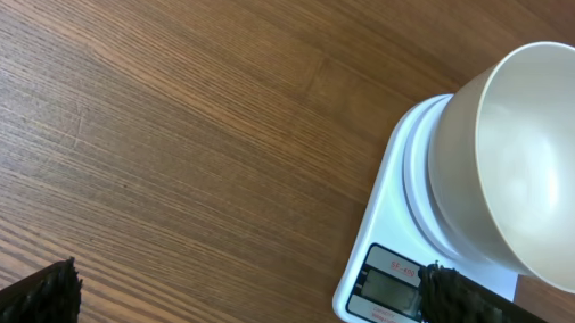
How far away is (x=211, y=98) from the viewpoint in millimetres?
279

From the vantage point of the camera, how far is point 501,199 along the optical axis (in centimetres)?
31.4

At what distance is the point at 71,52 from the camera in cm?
24.6

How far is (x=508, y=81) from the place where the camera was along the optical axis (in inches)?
11.51

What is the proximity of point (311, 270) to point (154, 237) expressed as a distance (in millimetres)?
121

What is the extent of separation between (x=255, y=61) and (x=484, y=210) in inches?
7.58

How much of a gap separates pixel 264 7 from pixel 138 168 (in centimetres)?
16.9

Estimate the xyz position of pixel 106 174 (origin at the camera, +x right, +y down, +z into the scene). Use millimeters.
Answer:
(-124, 9, 244)

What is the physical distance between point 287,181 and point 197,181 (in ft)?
0.231

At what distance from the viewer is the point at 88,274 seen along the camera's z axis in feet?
0.762

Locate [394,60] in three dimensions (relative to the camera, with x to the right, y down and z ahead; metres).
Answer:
(0.098, -0.093, 0.348)

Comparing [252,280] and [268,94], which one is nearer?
[252,280]

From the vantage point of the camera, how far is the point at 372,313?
284 mm

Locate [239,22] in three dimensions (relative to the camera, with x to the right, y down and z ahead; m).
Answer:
(-0.039, -0.114, 0.297)

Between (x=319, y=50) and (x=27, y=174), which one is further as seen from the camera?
(x=319, y=50)

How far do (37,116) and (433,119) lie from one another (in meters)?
0.290

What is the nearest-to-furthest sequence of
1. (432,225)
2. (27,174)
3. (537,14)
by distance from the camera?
(27,174) < (432,225) < (537,14)

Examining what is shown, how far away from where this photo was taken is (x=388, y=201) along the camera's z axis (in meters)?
0.296

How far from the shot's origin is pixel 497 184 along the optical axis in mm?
315

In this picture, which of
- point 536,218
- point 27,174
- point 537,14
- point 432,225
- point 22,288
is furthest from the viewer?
point 537,14

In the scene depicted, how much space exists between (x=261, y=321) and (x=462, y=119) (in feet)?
0.640

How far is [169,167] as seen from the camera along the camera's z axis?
10.25 inches

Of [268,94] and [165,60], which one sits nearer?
[165,60]
